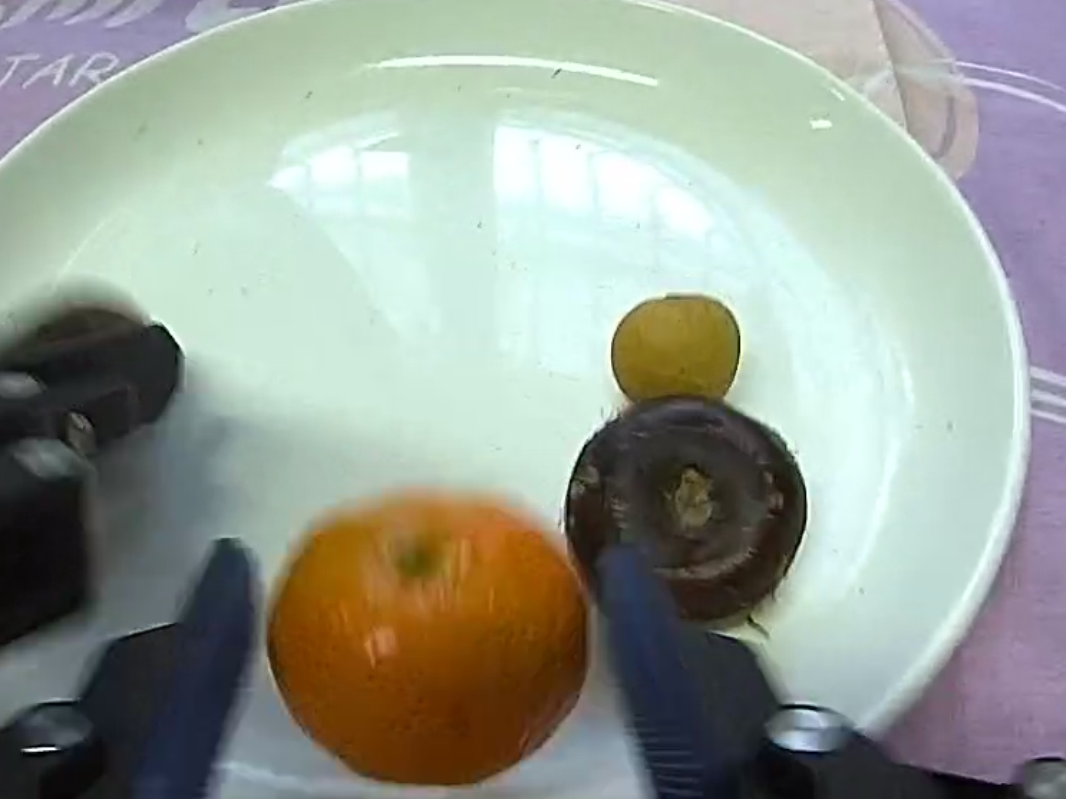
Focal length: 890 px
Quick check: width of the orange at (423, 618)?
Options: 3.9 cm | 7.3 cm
3.9 cm

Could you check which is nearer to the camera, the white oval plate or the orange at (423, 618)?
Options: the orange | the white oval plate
the orange

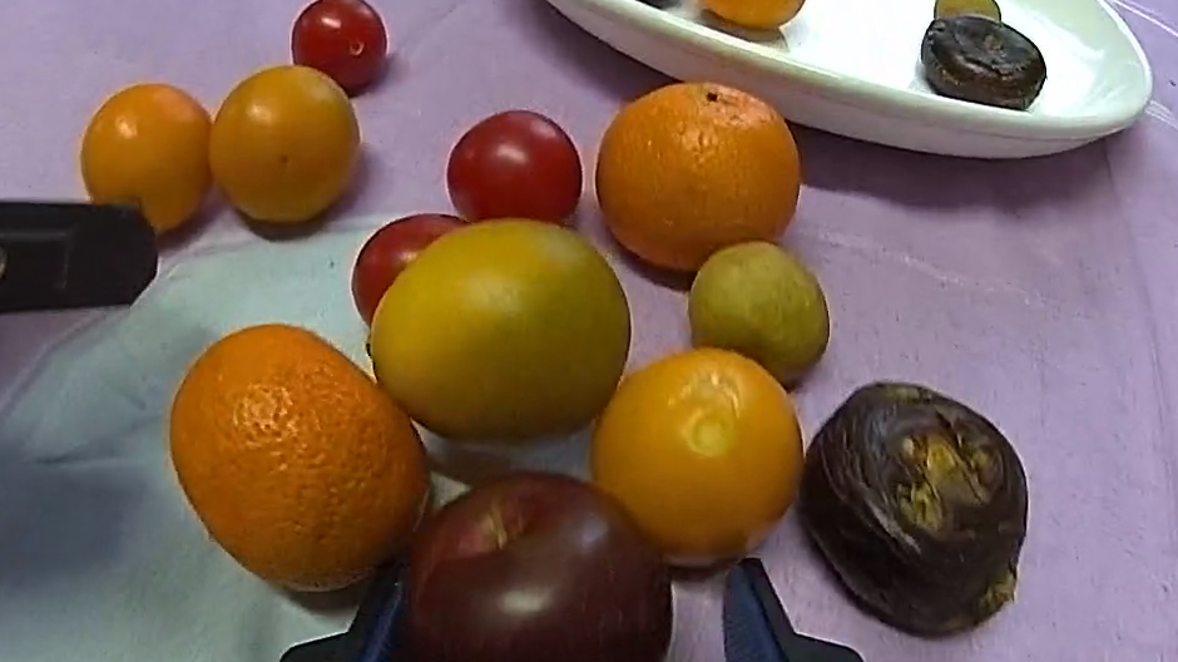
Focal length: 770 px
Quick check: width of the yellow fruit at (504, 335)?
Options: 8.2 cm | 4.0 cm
4.0 cm

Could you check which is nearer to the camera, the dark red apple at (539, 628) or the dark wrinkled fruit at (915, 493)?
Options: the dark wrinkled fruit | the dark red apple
the dark red apple

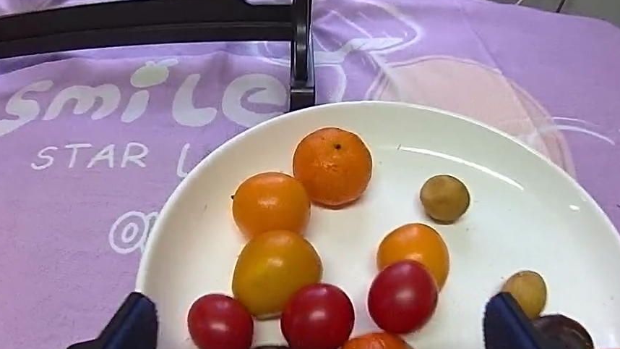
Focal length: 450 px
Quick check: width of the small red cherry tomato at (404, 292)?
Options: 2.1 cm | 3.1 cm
3.1 cm

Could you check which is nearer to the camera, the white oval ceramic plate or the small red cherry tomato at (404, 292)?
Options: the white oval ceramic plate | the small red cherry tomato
the small red cherry tomato

